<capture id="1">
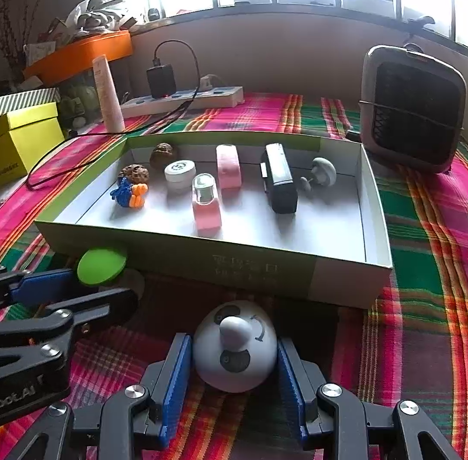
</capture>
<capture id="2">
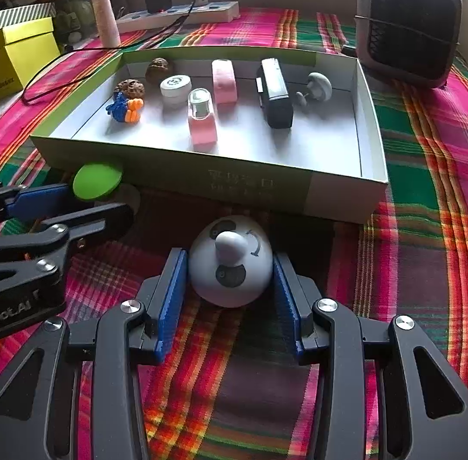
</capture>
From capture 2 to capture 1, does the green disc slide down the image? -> Yes.
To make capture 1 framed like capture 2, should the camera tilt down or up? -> Down.
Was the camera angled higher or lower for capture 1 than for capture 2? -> Higher.
